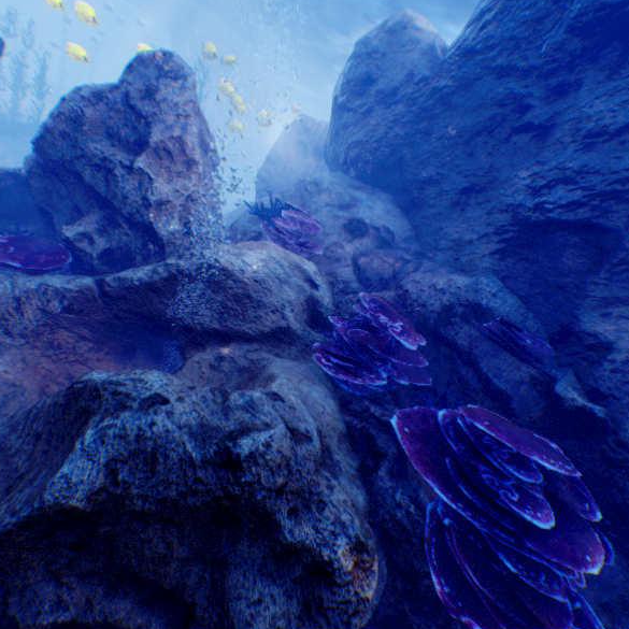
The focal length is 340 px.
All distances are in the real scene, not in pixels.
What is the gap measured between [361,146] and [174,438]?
7.46 m

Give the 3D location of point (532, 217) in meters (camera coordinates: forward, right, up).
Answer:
(4.73, 2.97, 1.32)

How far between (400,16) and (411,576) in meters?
10.1

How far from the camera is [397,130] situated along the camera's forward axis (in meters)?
7.07

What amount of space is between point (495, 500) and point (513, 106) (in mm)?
5619

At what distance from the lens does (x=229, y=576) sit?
218 centimetres

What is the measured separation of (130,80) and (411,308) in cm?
541

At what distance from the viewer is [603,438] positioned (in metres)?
3.48

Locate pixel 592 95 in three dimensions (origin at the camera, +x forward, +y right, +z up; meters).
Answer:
(4.65, 3.72, 2.93)

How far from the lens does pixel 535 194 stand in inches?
188

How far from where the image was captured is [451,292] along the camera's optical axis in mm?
5198

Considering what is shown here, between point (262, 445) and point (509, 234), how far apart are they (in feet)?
15.3

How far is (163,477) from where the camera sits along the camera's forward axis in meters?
2.08

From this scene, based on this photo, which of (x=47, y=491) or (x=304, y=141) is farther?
(x=304, y=141)

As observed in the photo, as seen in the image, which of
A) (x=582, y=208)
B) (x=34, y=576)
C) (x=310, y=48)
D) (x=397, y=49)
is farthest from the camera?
(x=310, y=48)

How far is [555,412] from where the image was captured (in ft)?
12.5

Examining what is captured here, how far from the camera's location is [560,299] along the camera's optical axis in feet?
14.8

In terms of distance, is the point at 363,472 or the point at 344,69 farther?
the point at 344,69

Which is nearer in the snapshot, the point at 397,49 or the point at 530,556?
the point at 530,556

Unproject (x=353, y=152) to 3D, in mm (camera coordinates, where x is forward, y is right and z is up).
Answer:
(7910, 885, 3729)

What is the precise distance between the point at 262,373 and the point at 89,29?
111 metres

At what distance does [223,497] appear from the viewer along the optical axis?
2.13 metres

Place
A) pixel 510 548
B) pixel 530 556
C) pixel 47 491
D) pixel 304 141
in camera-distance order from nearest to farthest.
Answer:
1. pixel 47 491
2. pixel 530 556
3. pixel 510 548
4. pixel 304 141
